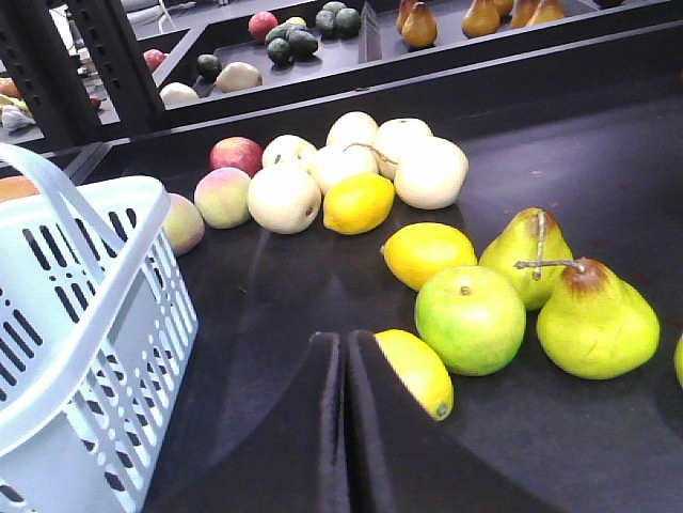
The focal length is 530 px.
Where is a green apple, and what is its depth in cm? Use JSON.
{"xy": [471, 312], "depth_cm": 36.9}
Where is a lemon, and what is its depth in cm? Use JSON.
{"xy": [413, 360], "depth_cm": 36.4}
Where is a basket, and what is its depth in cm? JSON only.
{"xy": [98, 330], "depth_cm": 30.6}
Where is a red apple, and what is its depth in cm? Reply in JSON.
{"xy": [238, 152], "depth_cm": 71.6}
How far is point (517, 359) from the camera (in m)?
0.408
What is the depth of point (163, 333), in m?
0.428
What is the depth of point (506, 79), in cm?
77.7
